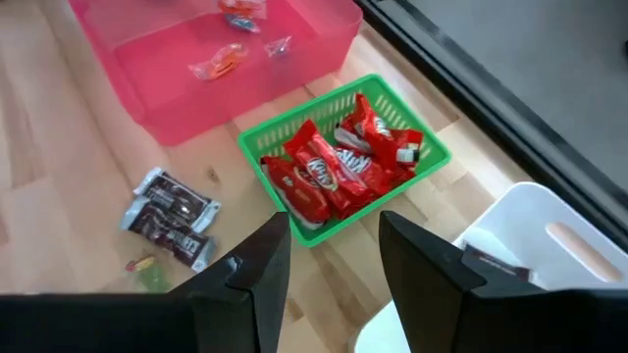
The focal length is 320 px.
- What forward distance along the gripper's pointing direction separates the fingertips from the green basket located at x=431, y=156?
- The green basket located at x=431, y=156: 7.0 inches.
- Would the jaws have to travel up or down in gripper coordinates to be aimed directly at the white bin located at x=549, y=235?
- In the end effector's frame, pointing straight at the white bin located at x=549, y=235 requires the gripper to move down.
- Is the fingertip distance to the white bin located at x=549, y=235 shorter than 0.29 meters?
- Yes.
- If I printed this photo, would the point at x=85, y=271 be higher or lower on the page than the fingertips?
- The point at x=85, y=271 is lower in the photo.
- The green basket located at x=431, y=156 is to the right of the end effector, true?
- Yes.
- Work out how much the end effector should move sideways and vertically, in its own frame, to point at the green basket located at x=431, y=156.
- The gripper should go 3.7 inches right and 1.1 inches down.
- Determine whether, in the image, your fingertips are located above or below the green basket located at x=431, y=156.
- The fingertips appear below the green basket located at x=431, y=156 in the image.
